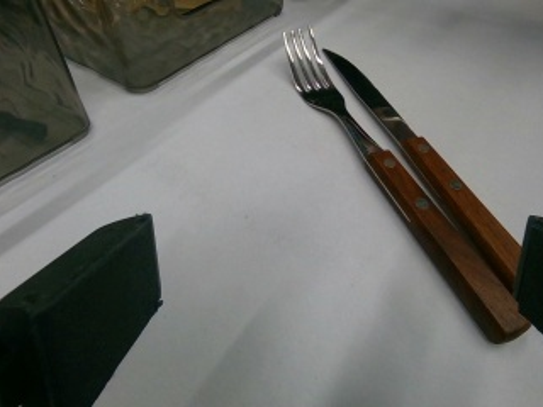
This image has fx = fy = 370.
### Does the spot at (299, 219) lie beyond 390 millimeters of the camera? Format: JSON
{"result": false}

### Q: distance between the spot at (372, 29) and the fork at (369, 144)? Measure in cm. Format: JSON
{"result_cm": 14.5}

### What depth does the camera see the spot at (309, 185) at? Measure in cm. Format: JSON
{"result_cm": 17.3}

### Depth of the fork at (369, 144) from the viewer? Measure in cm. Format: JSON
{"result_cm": 18.5}

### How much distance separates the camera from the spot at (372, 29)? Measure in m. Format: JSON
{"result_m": 0.280}

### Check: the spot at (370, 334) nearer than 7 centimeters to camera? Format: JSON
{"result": false}

